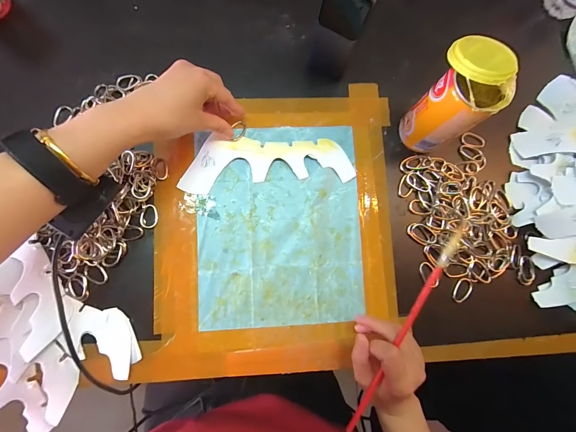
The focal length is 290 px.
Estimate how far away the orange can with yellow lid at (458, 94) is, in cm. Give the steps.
Opposite edges: (495, 38), (418, 152)
Physical size ≈ 16.0 cm
Size in the image = √((495 - 418)² + (152 - 38)²) = 138 px
Distance from the camera = focal length · physical size / size in the image = 290 · 16.0 / 138 = 33.6 cm
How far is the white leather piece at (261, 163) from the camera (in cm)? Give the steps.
Opposite edges: (177, 184), (354, 168)
Physical size ≈ 22.9 cm
Size in the image = √((354 - 177)² + (184 - 168)²) = 178 px
Distance from the camera = focal length · physical size / size in the image = 290 · 22.9 / 178 = 37.3 cm
